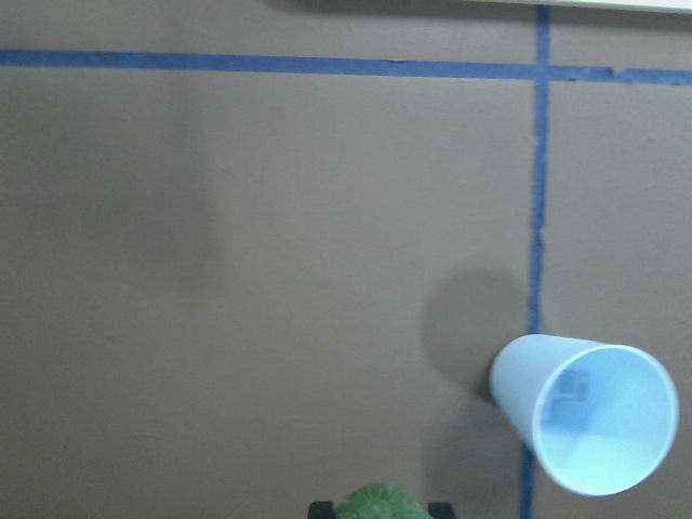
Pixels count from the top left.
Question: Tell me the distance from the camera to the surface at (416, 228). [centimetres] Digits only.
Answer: 32.1

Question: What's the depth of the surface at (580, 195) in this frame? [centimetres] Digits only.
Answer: 33.2

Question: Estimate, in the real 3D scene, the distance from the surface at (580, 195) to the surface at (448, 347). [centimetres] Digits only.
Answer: 13.3

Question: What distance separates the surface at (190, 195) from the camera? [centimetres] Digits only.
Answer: 30.3

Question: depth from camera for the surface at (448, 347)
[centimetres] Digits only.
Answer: 32.7

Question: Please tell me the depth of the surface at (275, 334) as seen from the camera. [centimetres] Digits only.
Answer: 31.4

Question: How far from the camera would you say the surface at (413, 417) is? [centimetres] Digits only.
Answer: 32.7

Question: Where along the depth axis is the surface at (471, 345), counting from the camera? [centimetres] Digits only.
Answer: 32.9

